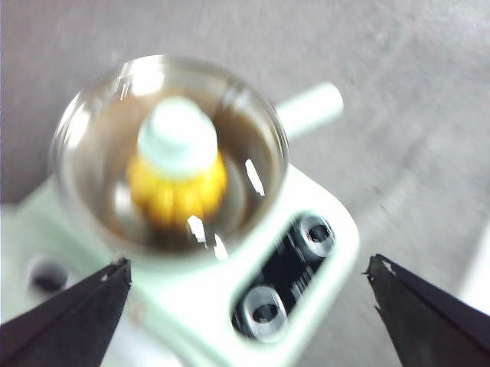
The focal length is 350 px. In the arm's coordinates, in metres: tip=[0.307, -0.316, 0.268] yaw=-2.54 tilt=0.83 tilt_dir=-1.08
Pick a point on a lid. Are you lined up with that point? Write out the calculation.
Lid: pixel (172, 146)
Spot straight below the gripper: (227, 319)
Gap right in the picture ≈ -0.041 m
Gap up in the picture ≈ 0.087 m
Picture right, in the arm's axes = (cos(yaw), sin(yaw)) = (cos(-2.54), sin(-2.54)) = (-0.824, -0.566)
Picture up, in the arm's axes = (-sin(yaw), cos(yaw)) = (0.566, -0.824)
Move = gap right * picture right + gap up * picture up = -0.041 * (-0.824, -0.566) + 0.087 * (0.566, -0.824) = (0.083, -0.048) m
New position = tip + move = (0.307, -0.316) + (0.083, -0.048) = (0.390, -0.364) m
Distance to move = sqrt(0.083^2 + (-0.048)^2) = 0.096 m
Lined up (within 0.02 m)? 0.096 >= 0.02, so no
